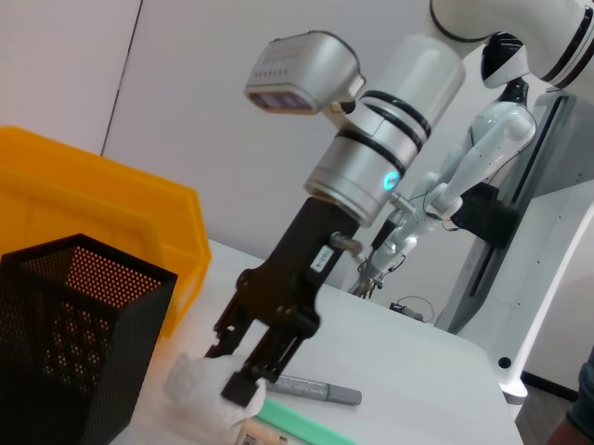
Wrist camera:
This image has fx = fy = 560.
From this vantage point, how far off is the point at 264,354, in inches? 14.7 in, roughly.
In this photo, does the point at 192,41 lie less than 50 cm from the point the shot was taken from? No.
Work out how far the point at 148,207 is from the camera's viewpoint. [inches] About 20.9 in from the camera.
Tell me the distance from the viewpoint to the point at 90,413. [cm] Looks like 29.8 cm.
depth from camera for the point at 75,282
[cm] 36.8 cm or so.
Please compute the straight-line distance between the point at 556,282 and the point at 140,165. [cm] Looks like 156.3 cm.
